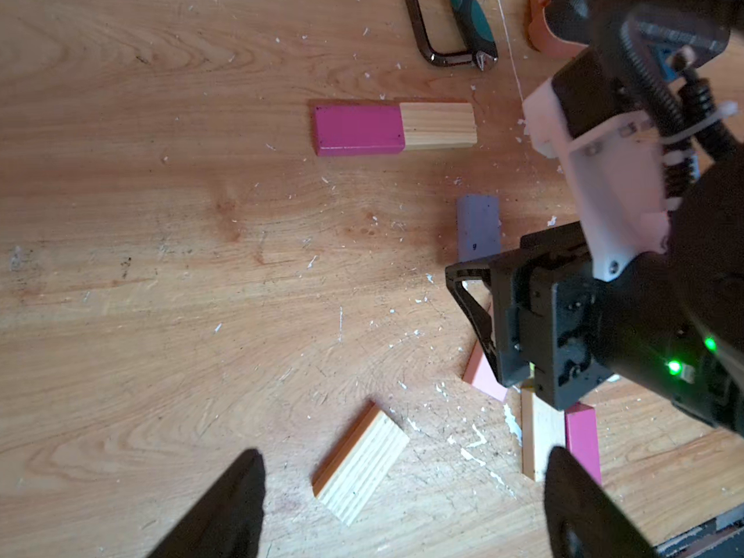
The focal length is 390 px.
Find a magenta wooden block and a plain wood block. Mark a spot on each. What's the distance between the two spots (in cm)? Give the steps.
Magenta wooden block: pixel (357, 131), depth ≈ 26.2 cm
Plain wood block: pixel (543, 421), depth ≈ 29.0 cm
Offset across the image ≈ 23.6 cm
Depth offset = 29.0 − 26.2 = 2.8 cm
Straight-line distance = √(offset across the image² + depth offset²) = √(23.6² + 2.8²) = 23.8 cm
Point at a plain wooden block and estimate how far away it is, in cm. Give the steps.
Position in the image: (353, 472)
Opposite edges: (336, 448), (381, 479)
Size in the image = √((381 − 336)² + (479 − 448)²) = 55 px
Real size ≈ 3.4 cm
Distance from the camera = focal length × real size / size in the image = 390 × 3.4 / 55 = 24.1 cm
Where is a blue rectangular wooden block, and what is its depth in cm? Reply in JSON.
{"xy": [477, 208], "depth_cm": 29.5}
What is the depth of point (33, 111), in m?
0.21
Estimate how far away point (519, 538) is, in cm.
28.8
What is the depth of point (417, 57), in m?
0.30
